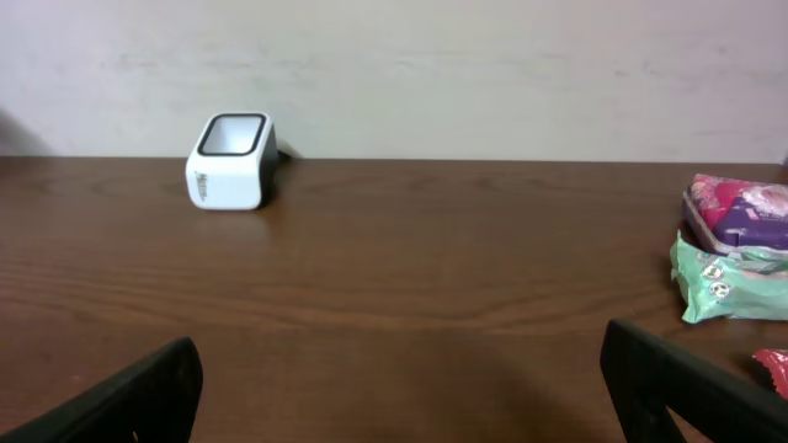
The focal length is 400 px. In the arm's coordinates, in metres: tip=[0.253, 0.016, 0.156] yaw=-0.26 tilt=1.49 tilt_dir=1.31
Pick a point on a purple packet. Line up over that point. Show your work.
Purple packet: pixel (739, 211)
Spot straight below the gripper: below the image
Offset right in the image ~ 0.321 m
Offset up in the image ~ 0.261 m
Image right, in the arm's axes = (cos(yaw), sin(yaw)) = (cos(-0.26), sin(-0.26)) = (0.966, -0.257)
Image up, in the arm's axes = (-sin(yaw), cos(yaw)) = (0.257, 0.966)
Move = offset right * image right + offset up * image up = 0.321 * (0.966, -0.257) + 0.261 * (0.257, 0.966) = (0.377, 0.170) m
New position = tip + move = (0.253, 0.016) + (0.377, 0.170) = (0.630, 0.186) m
Length of the move = sqrt(0.377**2 + 0.170**2) = 0.414 m
Lined up already (within 0.02 m)? 0.414 >= 0.02, so no
